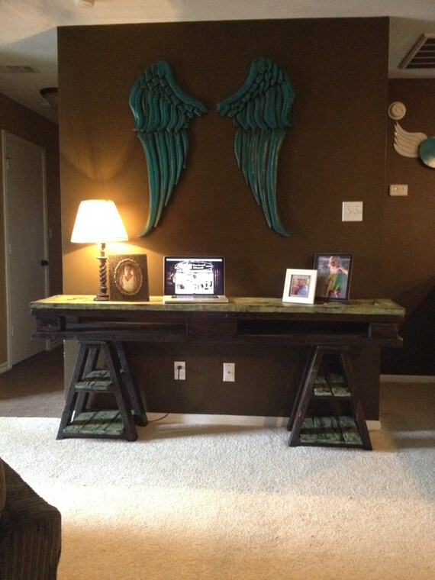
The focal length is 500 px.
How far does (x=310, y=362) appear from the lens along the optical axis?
2.74 meters

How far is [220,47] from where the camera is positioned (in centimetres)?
281

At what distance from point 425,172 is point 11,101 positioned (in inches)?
140

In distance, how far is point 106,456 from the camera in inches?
100

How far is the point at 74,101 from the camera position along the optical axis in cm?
291

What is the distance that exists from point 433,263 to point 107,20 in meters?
2.87

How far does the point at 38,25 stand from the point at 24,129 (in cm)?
199

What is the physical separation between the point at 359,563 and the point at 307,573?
20 cm

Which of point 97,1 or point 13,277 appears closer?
point 97,1

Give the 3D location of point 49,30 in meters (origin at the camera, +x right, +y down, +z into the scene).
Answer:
(-0.98, -1.52, 2.89)

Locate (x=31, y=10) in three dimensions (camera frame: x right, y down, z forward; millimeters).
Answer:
(-990, -1490, 2639)

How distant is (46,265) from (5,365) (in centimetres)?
123

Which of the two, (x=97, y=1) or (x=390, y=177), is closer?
(x=97, y=1)

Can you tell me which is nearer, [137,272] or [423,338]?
[137,272]

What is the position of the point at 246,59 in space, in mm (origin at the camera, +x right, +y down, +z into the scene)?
(162, -1307, 2805)

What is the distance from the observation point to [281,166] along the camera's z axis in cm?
285

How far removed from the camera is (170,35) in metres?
2.83

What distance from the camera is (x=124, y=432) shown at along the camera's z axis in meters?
2.73

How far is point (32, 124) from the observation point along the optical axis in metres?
4.82

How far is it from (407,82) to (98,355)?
9.80 ft

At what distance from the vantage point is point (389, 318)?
2465 mm
